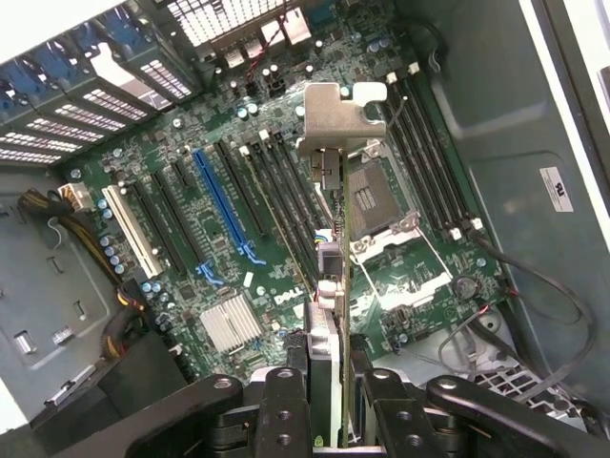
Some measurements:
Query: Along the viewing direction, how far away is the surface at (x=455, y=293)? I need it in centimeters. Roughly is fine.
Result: 35cm
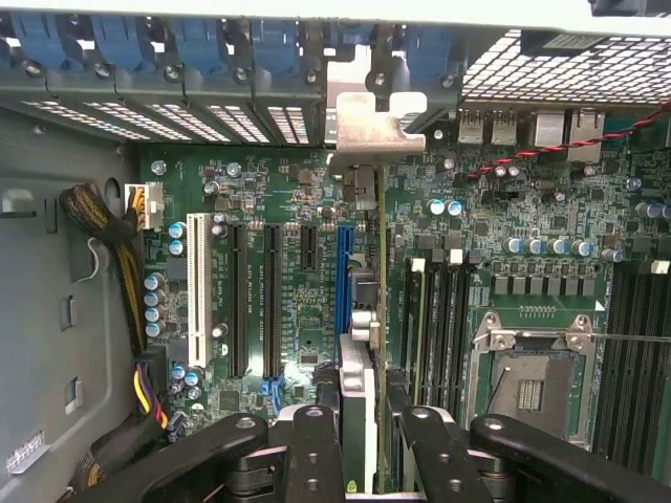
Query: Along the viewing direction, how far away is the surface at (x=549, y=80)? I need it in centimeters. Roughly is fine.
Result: 16cm
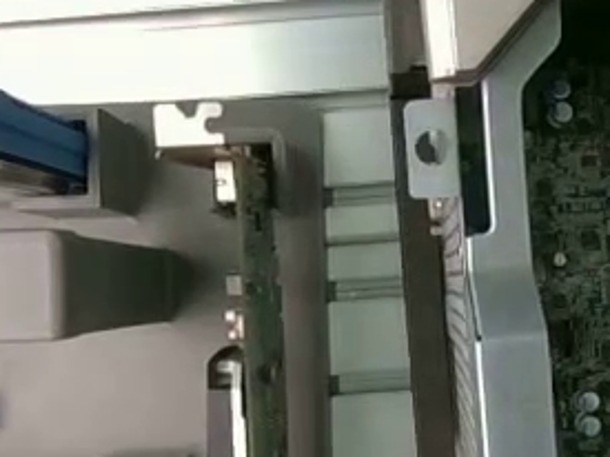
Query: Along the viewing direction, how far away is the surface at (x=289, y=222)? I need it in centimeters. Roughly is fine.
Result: 37cm
